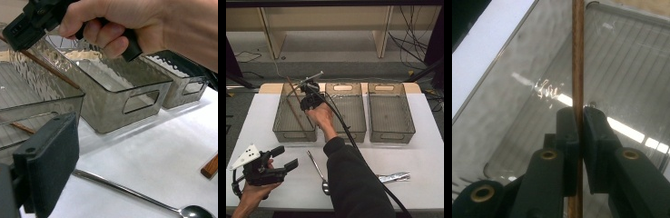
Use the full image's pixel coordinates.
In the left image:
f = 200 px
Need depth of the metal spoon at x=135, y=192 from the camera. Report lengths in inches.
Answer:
Approx. 8.8 inches
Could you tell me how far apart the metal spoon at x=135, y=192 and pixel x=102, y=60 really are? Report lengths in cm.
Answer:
Approx. 36.9 centimeters
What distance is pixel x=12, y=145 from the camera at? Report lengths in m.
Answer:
Approx. 0.213 meters
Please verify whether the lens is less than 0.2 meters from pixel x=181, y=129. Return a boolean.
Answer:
False
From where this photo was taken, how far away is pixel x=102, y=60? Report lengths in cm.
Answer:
Approx. 51.4 centimeters
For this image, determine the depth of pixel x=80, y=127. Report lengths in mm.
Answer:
Approx. 305 millimeters
